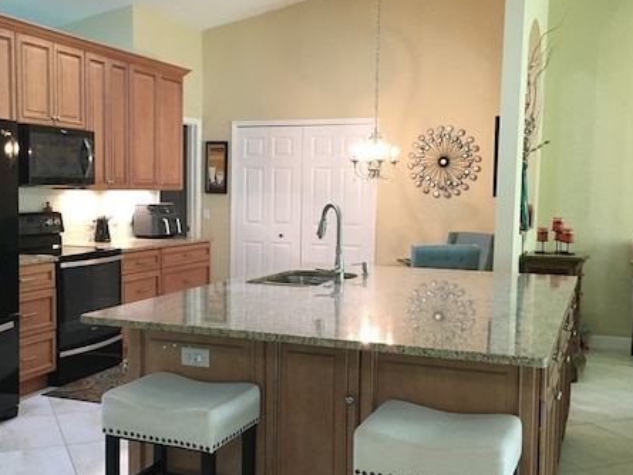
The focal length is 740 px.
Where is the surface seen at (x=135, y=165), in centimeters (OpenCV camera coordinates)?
(-150, -60, 603)

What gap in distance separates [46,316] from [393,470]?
3.19 meters

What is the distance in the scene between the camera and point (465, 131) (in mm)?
6887

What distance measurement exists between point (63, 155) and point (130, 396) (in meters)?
3.06

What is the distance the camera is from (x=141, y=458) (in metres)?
2.82

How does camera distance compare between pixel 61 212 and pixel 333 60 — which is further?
pixel 333 60

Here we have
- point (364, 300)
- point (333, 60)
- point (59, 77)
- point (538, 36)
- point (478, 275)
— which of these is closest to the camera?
point (364, 300)

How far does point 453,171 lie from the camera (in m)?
6.93

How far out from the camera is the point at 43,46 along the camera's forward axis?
16.2 ft

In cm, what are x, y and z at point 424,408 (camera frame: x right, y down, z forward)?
(35, 56, 242)

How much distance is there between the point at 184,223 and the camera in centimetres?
749

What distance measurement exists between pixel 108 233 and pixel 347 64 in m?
2.86

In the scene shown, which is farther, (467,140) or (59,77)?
(467,140)

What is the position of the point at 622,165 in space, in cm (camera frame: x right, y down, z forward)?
(264, -62, 658)

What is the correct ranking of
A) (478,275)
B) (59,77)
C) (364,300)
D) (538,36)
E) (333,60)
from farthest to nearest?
(333,60) > (538,36) > (59,77) > (478,275) > (364,300)

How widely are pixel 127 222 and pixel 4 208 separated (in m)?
2.55

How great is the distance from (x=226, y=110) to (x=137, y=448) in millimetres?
5278

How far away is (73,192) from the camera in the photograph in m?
5.85

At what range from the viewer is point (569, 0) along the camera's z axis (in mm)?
6623

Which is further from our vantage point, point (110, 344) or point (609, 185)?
point (609, 185)

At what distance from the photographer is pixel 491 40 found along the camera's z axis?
6.78 meters

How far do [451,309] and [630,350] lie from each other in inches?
167

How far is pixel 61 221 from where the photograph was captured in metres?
5.36
